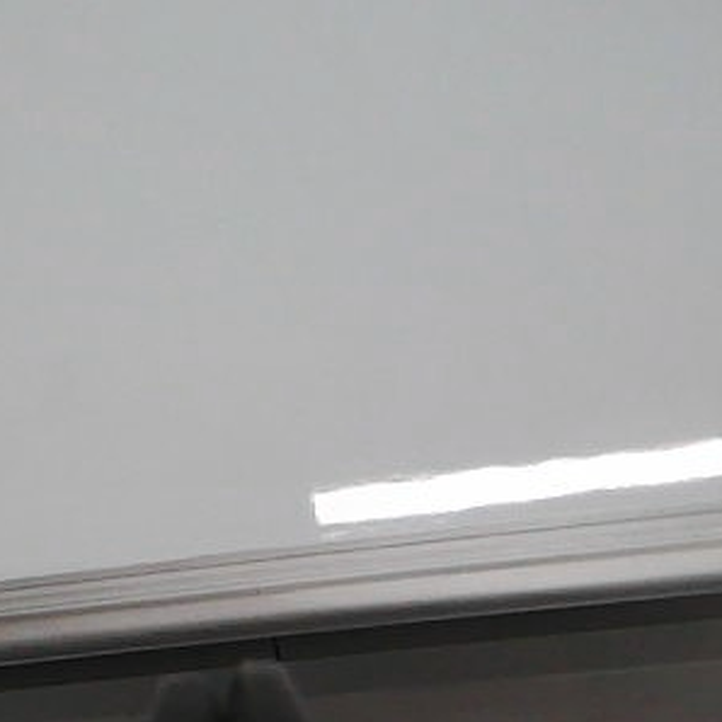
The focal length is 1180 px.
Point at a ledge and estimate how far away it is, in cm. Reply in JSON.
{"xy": [221, 594], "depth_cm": 29.6}
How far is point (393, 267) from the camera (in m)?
0.297
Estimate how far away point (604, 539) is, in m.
0.285
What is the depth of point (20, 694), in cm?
31.7
